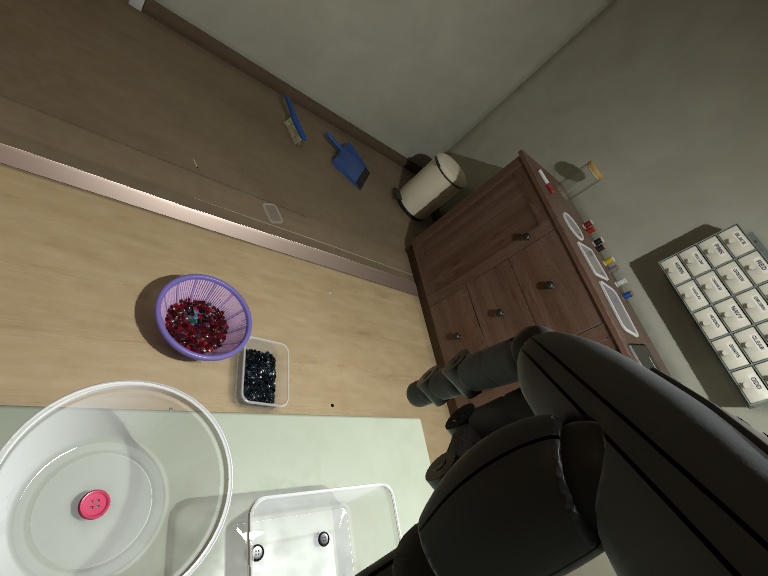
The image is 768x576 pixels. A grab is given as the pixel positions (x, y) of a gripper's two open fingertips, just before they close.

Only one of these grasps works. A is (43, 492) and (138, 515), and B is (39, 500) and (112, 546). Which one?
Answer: A

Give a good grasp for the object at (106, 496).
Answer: [[76, 481], [109, 528]]

